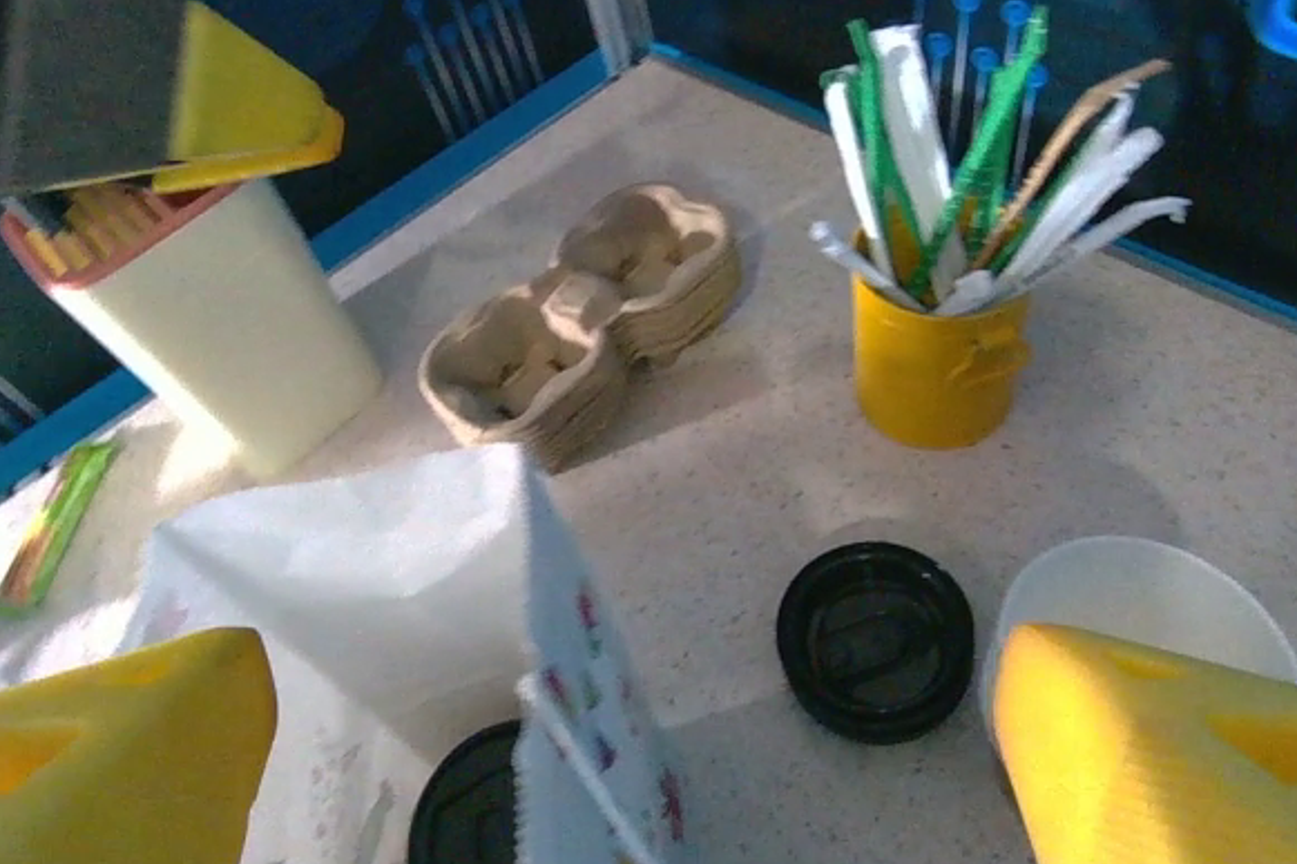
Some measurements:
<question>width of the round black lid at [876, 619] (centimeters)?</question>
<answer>8.7</answer>
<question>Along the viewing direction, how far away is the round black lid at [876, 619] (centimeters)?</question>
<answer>42.2</answer>
